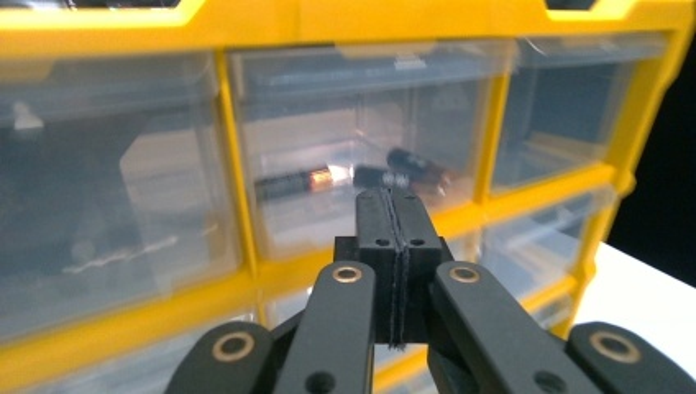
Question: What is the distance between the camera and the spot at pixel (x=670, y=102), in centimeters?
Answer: The depth is 72.1 centimeters.

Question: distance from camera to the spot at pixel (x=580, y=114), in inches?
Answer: Close to 8.2 inches.

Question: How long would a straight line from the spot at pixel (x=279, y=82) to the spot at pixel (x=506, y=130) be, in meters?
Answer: Best guess: 0.127 meters.

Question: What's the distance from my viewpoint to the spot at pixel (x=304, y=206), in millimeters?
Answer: Around 145 millimeters.

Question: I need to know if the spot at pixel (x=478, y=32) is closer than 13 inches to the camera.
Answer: yes

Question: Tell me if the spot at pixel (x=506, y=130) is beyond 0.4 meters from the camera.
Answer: no

